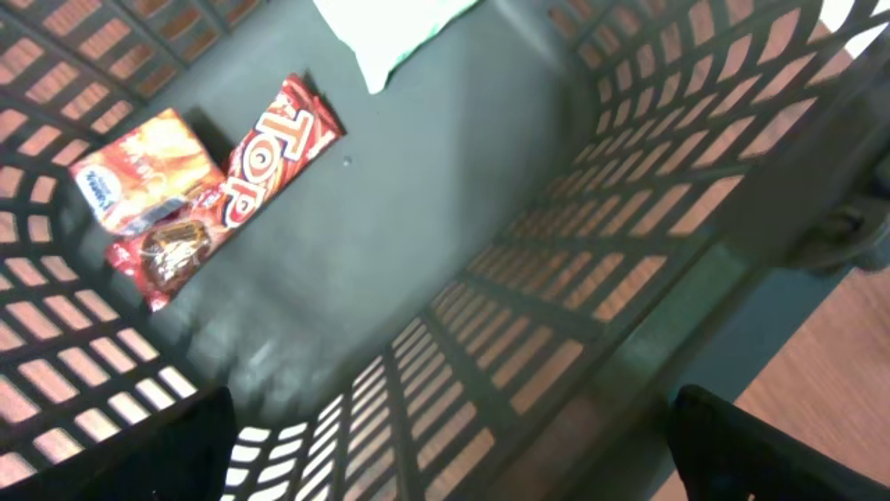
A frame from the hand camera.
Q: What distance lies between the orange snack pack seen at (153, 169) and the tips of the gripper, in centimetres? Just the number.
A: 23.0
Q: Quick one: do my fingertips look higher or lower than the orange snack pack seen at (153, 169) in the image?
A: lower
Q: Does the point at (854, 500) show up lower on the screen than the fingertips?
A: yes
